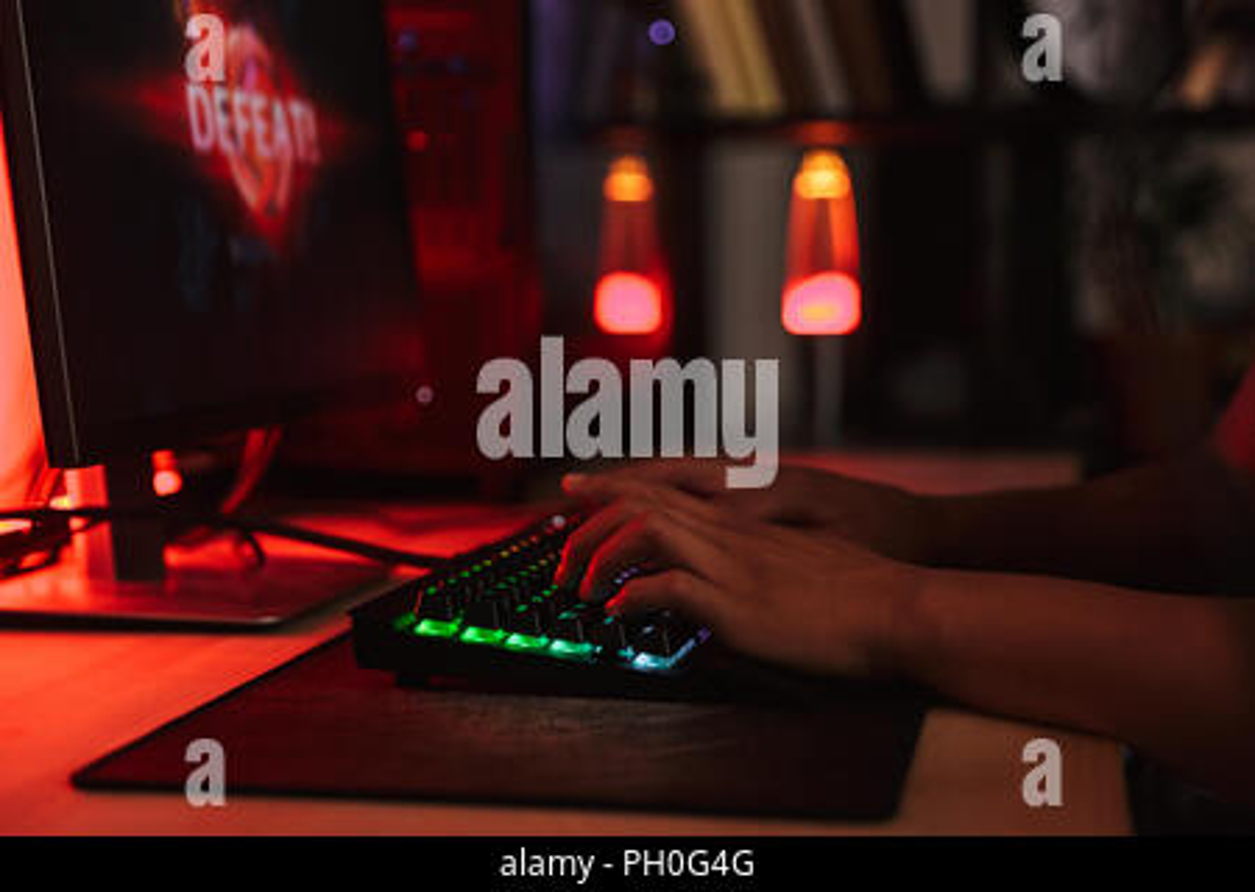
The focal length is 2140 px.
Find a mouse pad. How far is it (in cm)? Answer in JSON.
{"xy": [534, 748], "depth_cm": 89.0}
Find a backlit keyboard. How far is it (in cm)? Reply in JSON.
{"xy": [522, 625], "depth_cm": 96.8}
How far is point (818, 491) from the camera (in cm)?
117.9
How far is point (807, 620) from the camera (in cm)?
95.9
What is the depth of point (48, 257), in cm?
104.3
